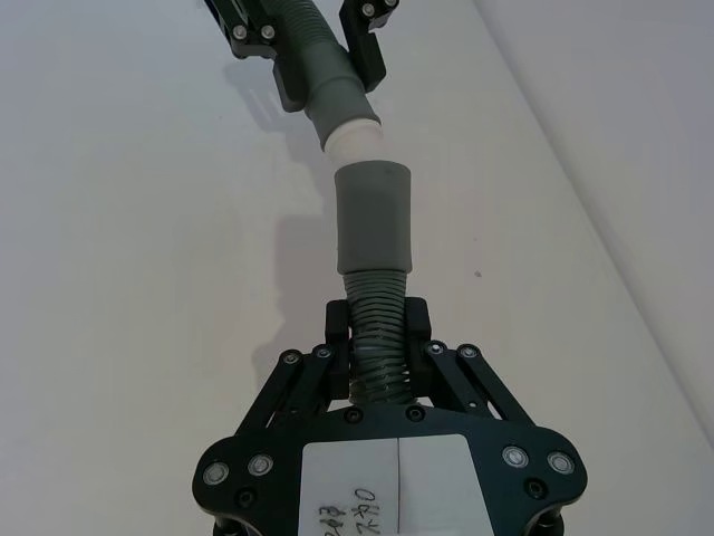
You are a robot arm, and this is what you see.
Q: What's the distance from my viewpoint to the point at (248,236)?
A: 27.0 centimetres
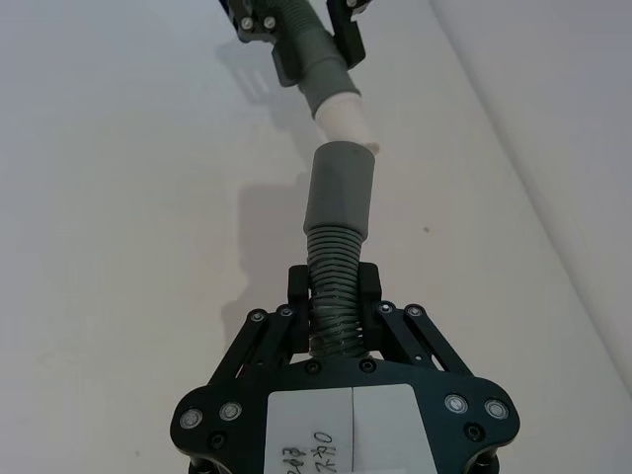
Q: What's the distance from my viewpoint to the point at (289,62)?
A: 17.2 centimetres
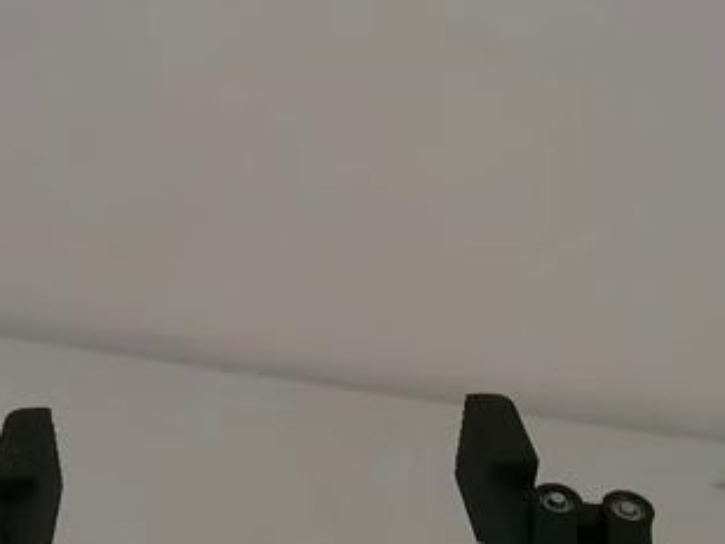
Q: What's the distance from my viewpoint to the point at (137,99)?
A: 40.5 centimetres
